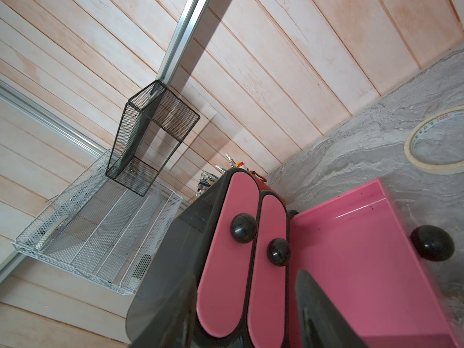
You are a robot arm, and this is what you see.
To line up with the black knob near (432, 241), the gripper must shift right.
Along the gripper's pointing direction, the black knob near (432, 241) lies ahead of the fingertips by 7.1 centimetres.
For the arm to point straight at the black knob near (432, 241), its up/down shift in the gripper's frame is 4.5 centimetres down.
